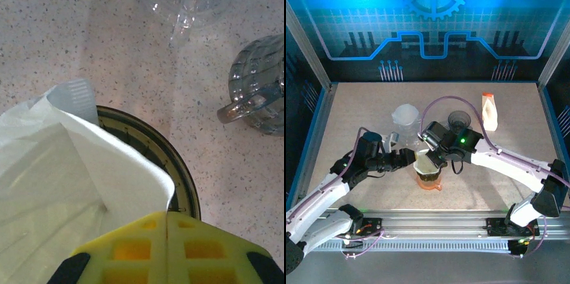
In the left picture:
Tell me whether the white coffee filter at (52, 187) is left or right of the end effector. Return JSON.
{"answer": "left"}
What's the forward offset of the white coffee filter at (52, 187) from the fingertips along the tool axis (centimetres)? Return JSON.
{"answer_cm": 3.5}
